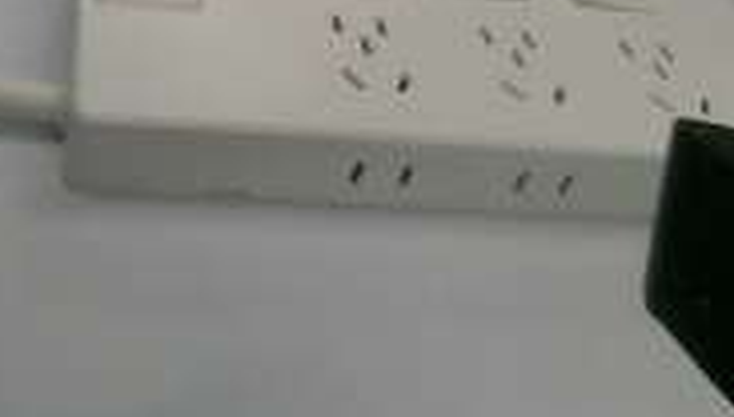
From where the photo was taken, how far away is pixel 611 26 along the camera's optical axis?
0.906ft

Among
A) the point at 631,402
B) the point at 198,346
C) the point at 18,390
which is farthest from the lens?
the point at 631,402

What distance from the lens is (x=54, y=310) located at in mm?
182

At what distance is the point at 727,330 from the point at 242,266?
125mm

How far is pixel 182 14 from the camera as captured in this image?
22.2 centimetres

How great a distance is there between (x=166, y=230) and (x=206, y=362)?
0.04 meters

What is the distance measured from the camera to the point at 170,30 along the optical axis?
21.6cm

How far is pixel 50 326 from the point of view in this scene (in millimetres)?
179

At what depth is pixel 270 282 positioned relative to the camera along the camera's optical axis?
20.5 cm

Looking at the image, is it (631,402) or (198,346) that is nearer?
(198,346)

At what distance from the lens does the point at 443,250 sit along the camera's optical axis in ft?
0.75

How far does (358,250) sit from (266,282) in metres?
0.03

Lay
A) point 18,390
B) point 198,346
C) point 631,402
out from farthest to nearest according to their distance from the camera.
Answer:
point 631,402
point 198,346
point 18,390

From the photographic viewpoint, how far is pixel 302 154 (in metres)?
0.21

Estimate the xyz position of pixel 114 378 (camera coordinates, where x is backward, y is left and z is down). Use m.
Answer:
(-0.177, 0.052, 0.035)

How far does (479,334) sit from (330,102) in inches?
2.53

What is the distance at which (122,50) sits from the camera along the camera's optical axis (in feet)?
0.68

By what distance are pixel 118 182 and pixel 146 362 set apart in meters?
0.05

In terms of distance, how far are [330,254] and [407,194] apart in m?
0.03

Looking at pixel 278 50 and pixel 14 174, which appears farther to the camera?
pixel 278 50

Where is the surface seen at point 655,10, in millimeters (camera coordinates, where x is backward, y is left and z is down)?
(-290, -88, -63)

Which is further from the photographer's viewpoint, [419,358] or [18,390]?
[419,358]

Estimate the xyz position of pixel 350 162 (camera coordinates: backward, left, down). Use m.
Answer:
(-0.217, 0.005, -0.011)
